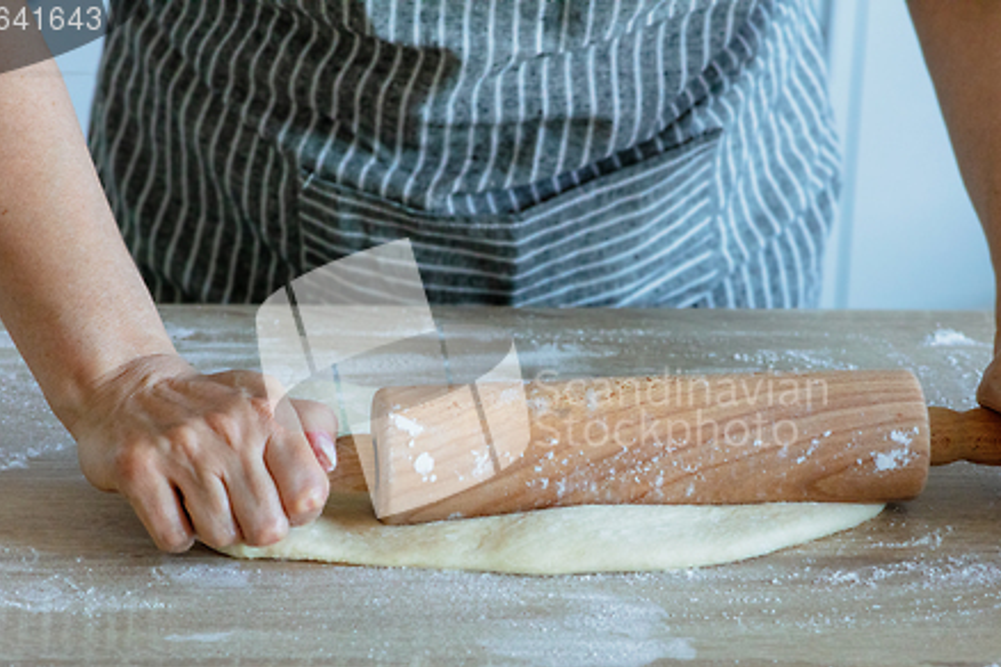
### Give the true size of the flattened dough at column 563, row 535 along its longest axis.
[1] 14.7 cm [2] 28.5 cm
[2] 28.5 cm

### What depth does the camera see the rolling pin handle at column 981, row 439 at?
[1] 71.6 cm [2] 34.1 cm
[1] 71.6 cm

